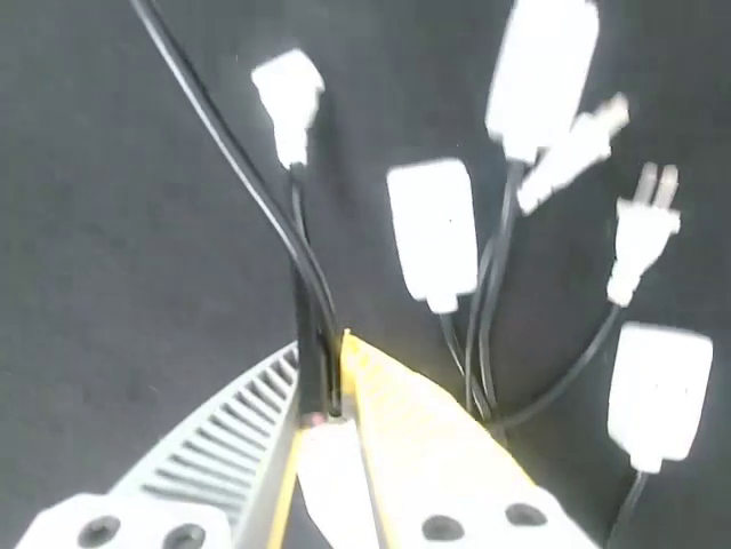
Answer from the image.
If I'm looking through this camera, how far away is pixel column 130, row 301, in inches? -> 9.0 inches
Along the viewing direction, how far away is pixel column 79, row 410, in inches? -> 9.2 inches
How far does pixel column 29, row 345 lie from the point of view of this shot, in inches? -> 9.1 inches
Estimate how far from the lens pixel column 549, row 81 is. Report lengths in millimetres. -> 201 millimetres
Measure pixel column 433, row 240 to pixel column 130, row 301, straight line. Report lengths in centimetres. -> 13.5 centimetres
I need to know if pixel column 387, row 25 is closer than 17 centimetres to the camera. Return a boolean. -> False
